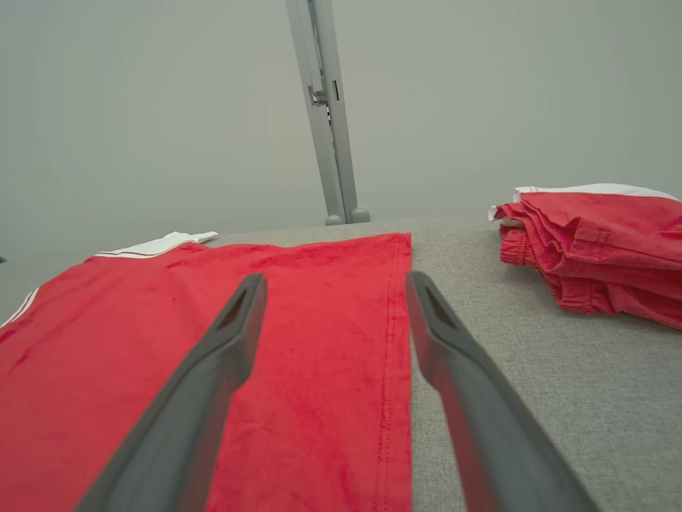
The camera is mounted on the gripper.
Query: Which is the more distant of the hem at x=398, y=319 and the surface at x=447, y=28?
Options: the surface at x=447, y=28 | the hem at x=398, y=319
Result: the surface at x=447, y=28
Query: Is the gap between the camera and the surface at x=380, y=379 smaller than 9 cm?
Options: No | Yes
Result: No
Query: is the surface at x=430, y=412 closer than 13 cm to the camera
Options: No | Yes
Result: No
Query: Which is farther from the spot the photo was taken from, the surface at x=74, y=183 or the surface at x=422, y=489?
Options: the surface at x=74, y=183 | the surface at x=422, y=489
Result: the surface at x=74, y=183
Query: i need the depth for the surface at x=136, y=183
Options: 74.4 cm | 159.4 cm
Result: 74.4 cm
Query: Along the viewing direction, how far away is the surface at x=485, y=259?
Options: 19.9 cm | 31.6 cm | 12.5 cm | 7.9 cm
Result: 31.6 cm
